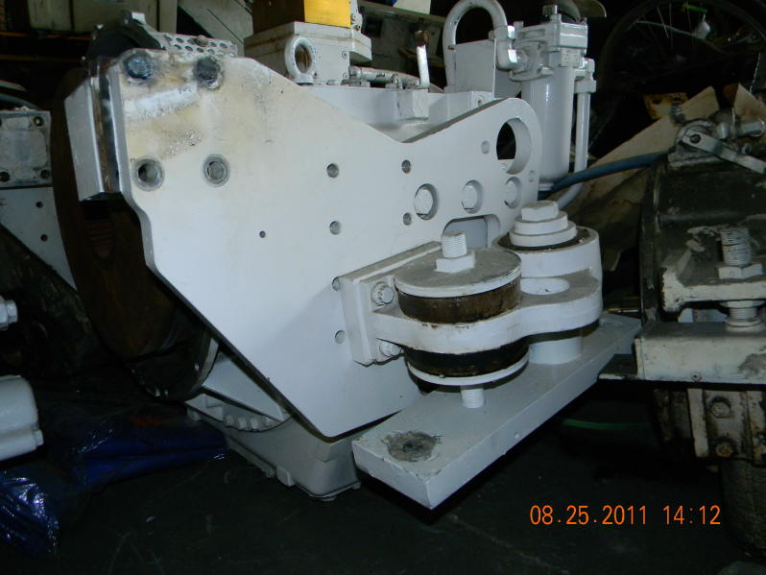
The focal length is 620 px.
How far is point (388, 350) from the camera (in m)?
0.91
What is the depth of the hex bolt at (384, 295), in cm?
89.2
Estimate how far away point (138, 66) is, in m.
0.67
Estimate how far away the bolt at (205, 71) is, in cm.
73.5
